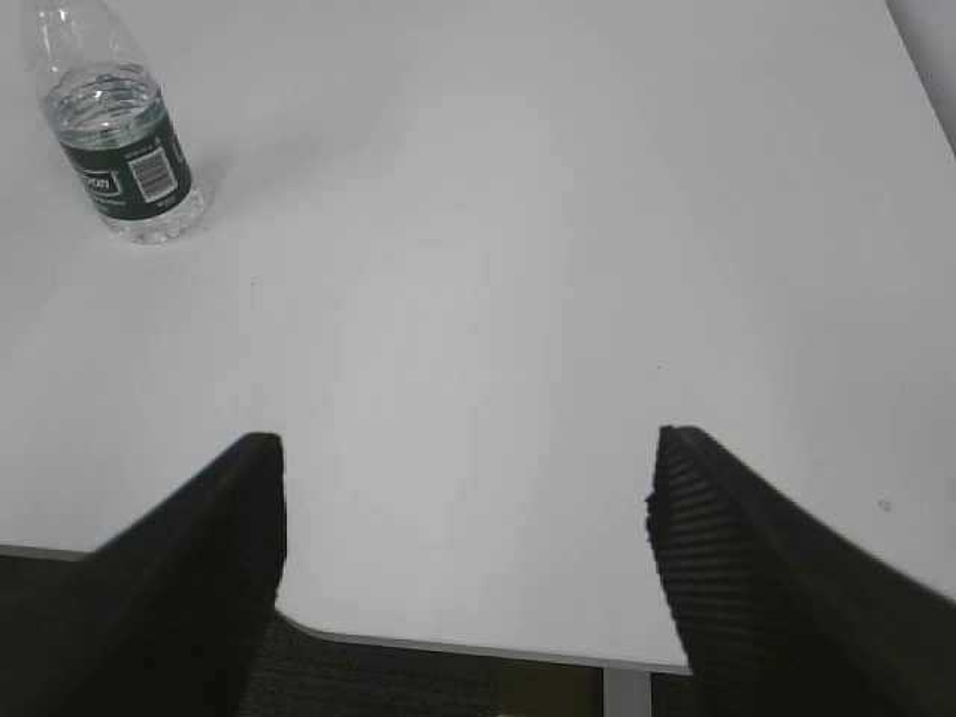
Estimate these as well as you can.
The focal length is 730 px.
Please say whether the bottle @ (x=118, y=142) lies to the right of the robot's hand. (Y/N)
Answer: N
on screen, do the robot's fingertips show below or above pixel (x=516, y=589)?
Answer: above
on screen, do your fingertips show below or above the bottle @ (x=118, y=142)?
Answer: below
